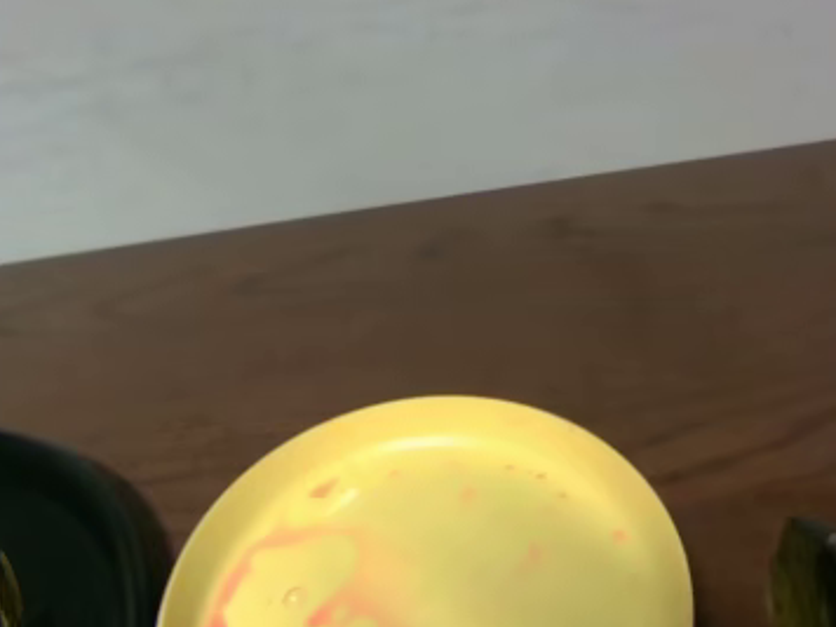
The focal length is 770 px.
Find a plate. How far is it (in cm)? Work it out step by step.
Pixel: (428, 590)
Opposite edges: (174, 569), (686, 569)
Span in the image = 686 - 174 = 512 px
Actual span ~ 18.9 cm
Distance = focal length * actual span / span in the image = 770 * 18.9 / 512 = 28.4 cm
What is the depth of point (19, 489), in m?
0.380
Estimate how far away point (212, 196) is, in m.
0.610
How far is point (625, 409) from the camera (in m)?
0.368
